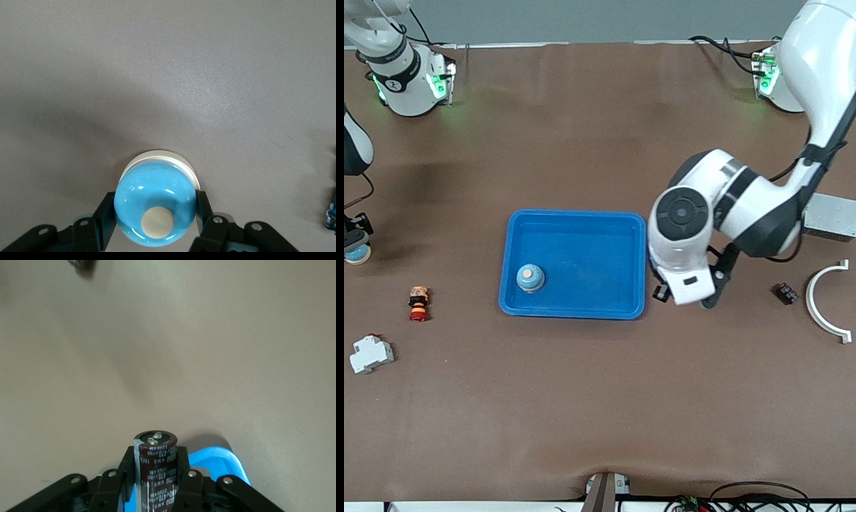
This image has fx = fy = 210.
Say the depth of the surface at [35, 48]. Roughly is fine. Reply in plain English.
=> 14 centimetres or so.
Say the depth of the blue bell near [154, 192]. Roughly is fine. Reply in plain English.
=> 12 centimetres or so.
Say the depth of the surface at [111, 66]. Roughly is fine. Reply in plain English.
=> 15 centimetres or so.
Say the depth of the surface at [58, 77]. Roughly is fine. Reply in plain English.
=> 14 centimetres or so.
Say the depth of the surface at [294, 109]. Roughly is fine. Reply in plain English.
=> 16 centimetres or so.
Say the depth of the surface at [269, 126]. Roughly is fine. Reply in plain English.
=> 16 centimetres or so.
